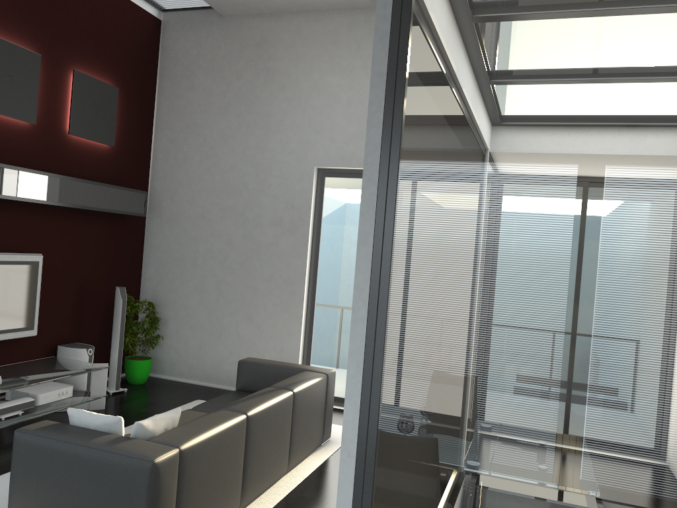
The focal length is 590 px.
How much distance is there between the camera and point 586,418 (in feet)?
5.14

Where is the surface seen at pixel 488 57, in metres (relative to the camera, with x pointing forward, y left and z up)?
(1.67, -0.43, 0.56)

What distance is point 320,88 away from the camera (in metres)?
6.73

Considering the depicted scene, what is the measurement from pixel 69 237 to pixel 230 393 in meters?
2.56

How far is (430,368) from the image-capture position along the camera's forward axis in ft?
5.60

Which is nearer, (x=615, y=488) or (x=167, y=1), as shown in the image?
(x=615, y=488)

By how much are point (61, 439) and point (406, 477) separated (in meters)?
2.16

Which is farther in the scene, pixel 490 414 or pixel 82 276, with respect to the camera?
pixel 82 276

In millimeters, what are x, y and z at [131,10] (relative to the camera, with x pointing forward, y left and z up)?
(6916, 2445, 2866)

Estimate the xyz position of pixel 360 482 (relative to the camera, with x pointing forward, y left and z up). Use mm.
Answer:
(1762, -67, -686)

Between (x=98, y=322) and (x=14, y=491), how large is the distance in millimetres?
3851

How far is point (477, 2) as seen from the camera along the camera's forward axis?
168 centimetres

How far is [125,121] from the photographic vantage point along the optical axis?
6966mm

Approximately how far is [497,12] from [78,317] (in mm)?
6031

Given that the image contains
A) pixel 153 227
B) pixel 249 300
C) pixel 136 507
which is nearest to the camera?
pixel 136 507

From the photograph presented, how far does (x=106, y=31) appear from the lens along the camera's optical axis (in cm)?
656

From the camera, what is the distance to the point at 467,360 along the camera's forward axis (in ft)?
5.48

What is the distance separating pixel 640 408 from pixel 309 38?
6.11 metres

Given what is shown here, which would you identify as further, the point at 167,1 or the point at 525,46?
the point at 167,1

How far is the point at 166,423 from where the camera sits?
3.36 metres

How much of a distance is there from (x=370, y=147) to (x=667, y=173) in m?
0.80

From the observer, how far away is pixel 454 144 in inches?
66.8

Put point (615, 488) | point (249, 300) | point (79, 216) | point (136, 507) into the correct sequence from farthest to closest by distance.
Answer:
point (249, 300) > point (79, 216) > point (136, 507) > point (615, 488)
